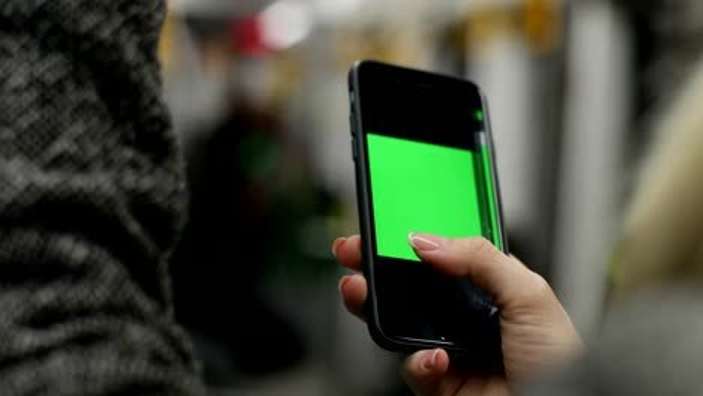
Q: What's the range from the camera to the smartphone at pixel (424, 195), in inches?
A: 25.3 in.
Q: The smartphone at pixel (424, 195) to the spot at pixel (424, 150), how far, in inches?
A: They're about 1.0 in apart.
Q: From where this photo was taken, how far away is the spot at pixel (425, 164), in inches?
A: Close to 25.6 in.
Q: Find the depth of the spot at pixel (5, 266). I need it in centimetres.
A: About 45.7 cm from the camera.
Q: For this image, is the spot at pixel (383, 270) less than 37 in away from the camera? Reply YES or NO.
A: YES
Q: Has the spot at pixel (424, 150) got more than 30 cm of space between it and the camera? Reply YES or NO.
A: YES
